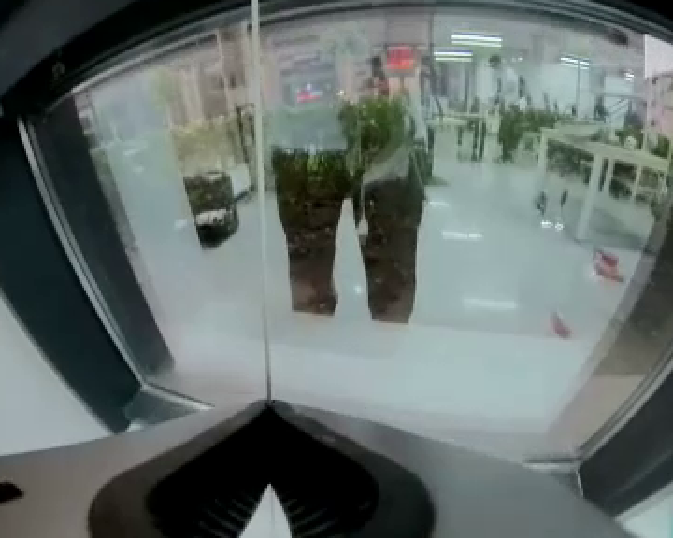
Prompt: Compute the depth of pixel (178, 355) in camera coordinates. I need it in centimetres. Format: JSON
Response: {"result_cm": 55.2}

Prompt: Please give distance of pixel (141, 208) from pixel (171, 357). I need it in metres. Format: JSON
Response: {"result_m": 0.344}

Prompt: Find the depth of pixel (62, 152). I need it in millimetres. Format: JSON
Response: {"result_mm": 278}

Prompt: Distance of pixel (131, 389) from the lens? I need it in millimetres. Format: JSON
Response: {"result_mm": 472}

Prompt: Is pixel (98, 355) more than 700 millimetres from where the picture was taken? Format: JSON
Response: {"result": false}

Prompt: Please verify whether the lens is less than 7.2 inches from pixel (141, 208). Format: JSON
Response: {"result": false}

